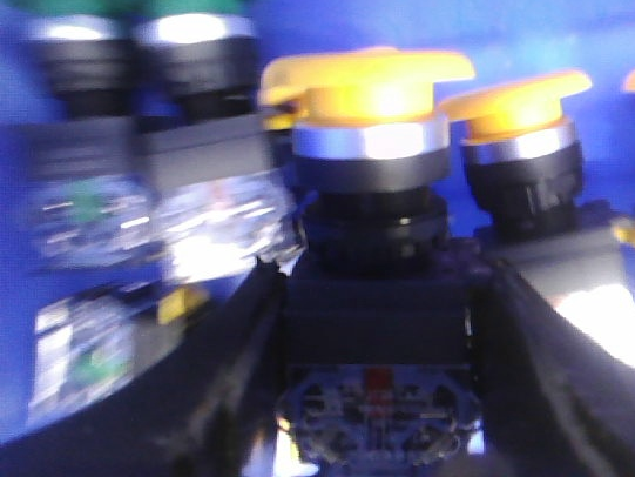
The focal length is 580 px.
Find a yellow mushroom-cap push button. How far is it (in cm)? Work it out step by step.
Position in the image: (520, 147)
Opposite edges: (512, 82), (548, 233)
Span in pixels = √((548 - 512)² + (233 - 82)²) = 155 px
Physical span ≈ 3.9 cm
Distance from the camera = focal length × physical span / span in pixels = 580 × 3.9 / 155 = 14.6 cm
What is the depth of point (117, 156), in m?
0.155
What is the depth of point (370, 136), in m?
0.099
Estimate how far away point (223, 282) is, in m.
0.163
